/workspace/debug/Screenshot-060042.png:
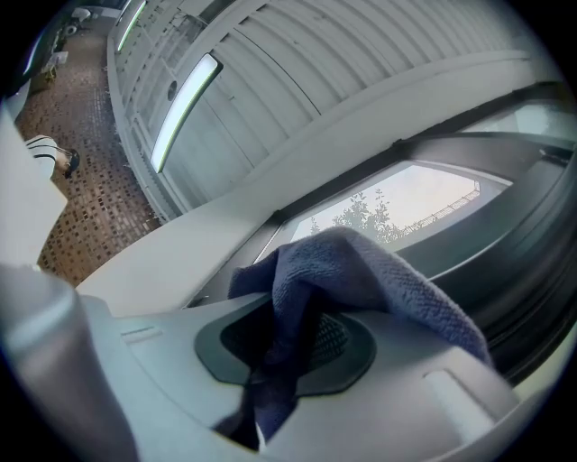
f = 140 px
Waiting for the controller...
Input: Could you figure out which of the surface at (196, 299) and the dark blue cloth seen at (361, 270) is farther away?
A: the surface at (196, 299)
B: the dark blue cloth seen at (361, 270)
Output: A
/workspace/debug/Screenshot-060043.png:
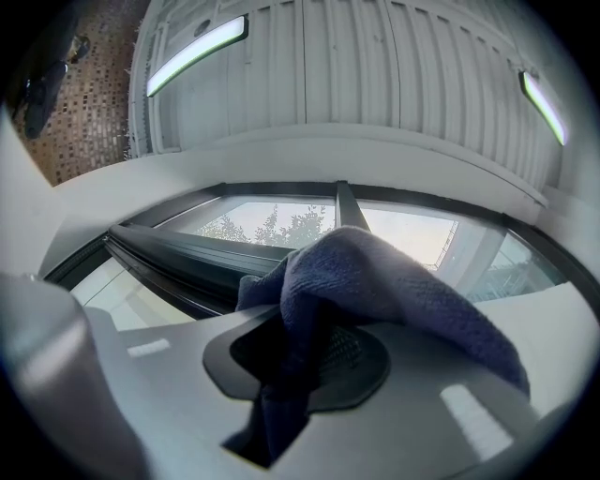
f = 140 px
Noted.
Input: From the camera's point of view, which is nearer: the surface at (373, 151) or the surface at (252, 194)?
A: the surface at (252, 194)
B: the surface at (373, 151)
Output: B
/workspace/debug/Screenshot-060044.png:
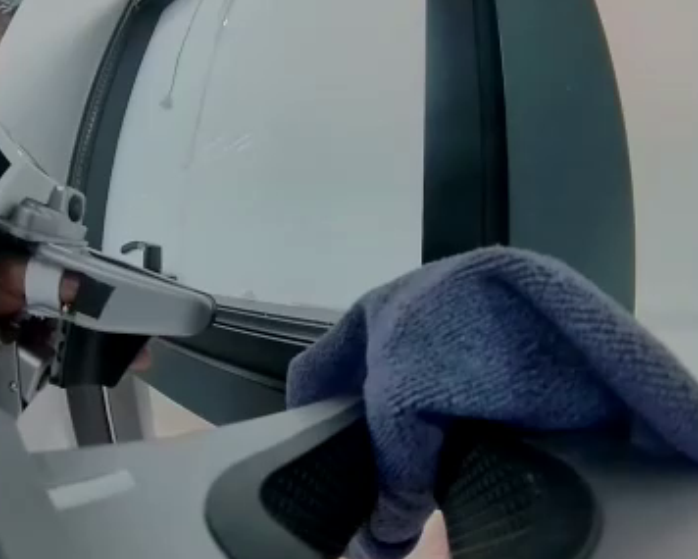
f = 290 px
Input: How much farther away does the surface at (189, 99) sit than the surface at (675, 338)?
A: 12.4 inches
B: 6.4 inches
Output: A
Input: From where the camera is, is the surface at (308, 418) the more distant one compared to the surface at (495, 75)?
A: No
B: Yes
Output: A
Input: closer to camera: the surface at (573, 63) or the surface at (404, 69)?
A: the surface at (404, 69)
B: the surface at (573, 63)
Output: B
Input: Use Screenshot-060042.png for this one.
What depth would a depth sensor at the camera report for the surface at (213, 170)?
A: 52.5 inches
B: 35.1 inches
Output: A
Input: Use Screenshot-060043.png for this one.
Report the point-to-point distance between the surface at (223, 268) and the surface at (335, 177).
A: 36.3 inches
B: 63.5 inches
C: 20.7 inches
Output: A
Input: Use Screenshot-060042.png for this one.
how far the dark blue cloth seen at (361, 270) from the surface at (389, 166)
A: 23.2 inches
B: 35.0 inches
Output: B
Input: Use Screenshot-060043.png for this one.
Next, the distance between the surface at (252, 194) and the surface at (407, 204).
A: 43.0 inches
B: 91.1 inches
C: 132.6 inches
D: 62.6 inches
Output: A
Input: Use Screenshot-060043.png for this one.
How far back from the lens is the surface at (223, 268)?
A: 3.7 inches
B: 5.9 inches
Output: B
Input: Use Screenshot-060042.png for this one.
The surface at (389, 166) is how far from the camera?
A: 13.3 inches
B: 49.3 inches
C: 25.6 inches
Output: C
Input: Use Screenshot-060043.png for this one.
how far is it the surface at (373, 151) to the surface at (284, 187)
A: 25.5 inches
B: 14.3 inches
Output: A
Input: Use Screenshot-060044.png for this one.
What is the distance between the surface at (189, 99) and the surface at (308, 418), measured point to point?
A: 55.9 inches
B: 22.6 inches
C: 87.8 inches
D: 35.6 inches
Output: B
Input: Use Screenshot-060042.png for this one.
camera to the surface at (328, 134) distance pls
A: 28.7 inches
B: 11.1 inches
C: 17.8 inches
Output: A
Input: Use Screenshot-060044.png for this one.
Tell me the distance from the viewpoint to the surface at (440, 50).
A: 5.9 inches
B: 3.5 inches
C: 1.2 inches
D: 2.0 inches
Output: A
